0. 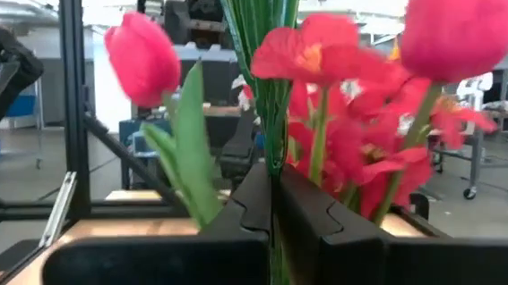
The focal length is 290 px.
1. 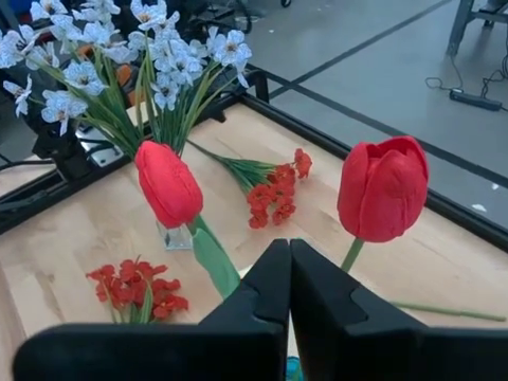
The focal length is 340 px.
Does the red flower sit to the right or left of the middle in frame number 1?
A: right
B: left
A: right

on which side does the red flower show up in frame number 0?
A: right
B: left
B: left

